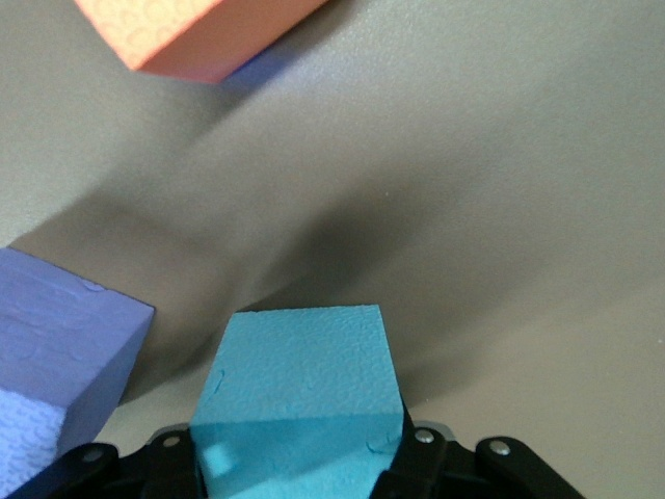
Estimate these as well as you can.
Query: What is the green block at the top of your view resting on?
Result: That block is orange; it's on a plain greyish surface.
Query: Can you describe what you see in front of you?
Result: I see three coloured foam-like blocks on a plain greyish surface with soft shadows across it. A turquoise one is between the black fingers of my gripper, a bluish-purple one is at the left, and an orange one is at the top edge.
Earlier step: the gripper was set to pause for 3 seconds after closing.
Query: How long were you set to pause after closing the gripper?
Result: I was set to pause for 3 seconds.
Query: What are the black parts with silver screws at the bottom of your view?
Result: My gripper's fingers.
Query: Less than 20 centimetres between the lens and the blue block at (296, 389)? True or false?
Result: True.
